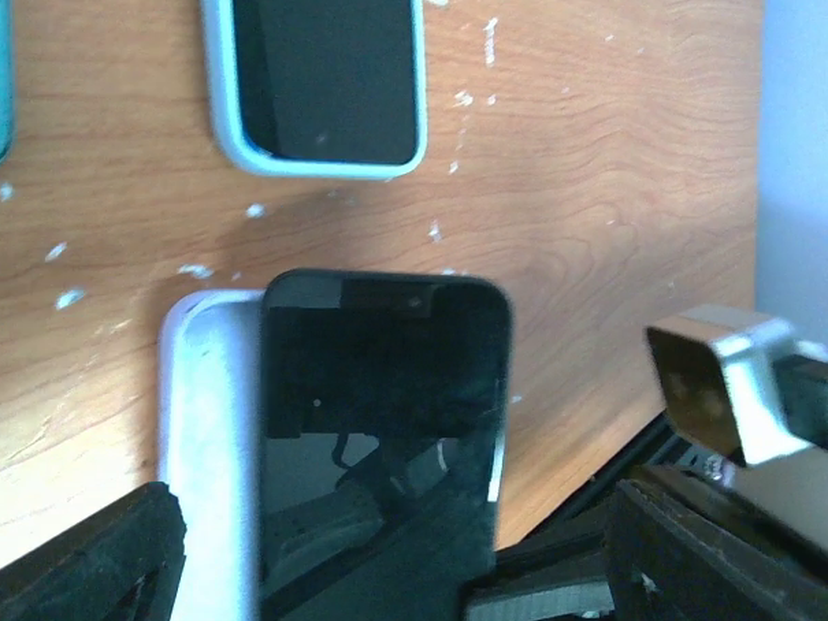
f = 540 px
> What horizontal direction, left or right, takes the case at (208, 454) to the phone at (385, 427) in this picture?
right
> If the gripper moves 9 cm straight forward, do its fingertips overshoot the position level with the case at (208, 454)? Write 1 for yes and 0 for no.
1
